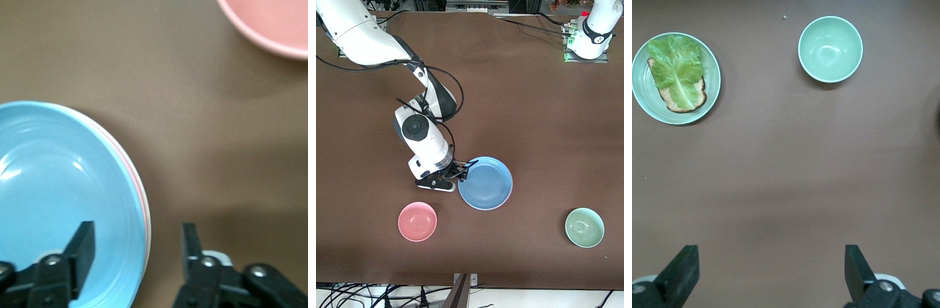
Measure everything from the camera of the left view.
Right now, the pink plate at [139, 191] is 4.4 centimetres from the gripper tips.
